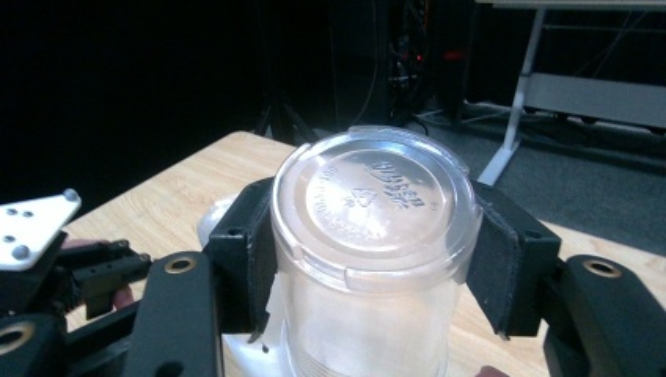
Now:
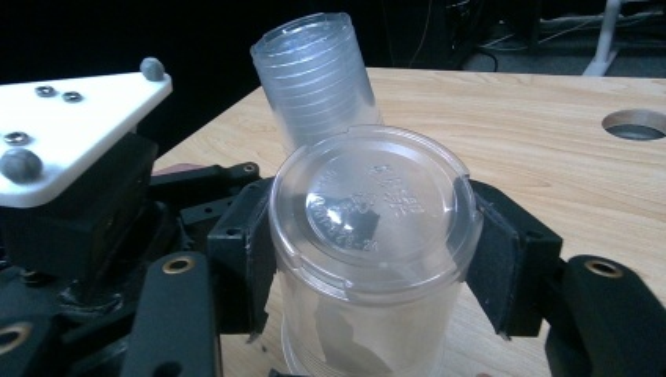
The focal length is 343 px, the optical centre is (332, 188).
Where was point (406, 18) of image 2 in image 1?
[352, 83]
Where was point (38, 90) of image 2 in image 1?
moved
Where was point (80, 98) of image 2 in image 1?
moved
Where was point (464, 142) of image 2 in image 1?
hidden
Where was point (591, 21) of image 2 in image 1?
[503, 111]
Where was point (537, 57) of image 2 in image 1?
[461, 134]
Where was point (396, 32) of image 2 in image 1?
[342, 94]
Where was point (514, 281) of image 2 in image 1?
on the gripper
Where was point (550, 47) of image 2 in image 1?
[471, 128]
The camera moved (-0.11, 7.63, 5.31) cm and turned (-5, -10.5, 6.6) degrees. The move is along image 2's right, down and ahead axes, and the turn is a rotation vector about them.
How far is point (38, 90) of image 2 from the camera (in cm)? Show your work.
Match in image 1: it moved, so can't triangulate
Depth by eye ≈ 10.9 cm
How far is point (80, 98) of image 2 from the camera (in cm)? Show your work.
Match in image 1: it moved, so can't triangulate
Depth by eye ≈ 11.1 cm
